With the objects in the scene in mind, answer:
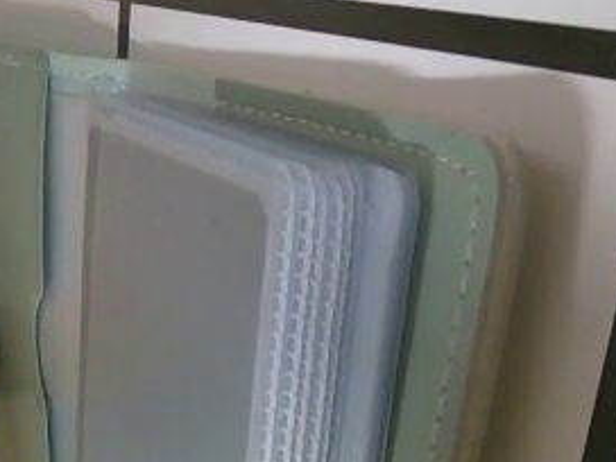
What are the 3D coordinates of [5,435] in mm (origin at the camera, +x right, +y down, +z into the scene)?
(-62, 43, 186)

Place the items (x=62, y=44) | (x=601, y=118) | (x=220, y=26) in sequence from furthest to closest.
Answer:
(x=62, y=44), (x=220, y=26), (x=601, y=118)

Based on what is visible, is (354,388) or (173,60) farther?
(173,60)

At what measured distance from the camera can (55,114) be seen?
0.15 m

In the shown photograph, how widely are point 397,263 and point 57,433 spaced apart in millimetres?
95

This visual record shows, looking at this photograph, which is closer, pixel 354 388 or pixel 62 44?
pixel 354 388

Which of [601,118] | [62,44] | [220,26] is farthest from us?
[62,44]

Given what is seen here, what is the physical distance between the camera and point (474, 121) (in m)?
0.09

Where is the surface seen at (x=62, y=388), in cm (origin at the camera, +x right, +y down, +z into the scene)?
(-4.2, 2.7, 15.4)

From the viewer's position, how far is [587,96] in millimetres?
78

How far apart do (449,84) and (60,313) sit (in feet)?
0.29

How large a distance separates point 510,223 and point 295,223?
2.1 centimetres

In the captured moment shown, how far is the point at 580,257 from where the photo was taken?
0.08 meters

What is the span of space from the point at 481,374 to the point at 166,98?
0.224 feet

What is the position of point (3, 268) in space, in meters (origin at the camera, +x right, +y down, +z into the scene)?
(-0.058, 0.008, 0.176)

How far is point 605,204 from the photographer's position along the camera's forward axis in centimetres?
7.7

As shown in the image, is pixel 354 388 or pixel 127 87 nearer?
pixel 354 388

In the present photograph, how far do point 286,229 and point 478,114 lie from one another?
0.02 metres

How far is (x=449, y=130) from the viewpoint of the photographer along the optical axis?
0.09 metres

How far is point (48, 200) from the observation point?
0.15 metres

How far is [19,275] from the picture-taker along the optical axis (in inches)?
6.65

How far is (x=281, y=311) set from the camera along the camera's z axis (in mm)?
89

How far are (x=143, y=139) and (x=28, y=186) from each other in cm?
5.4
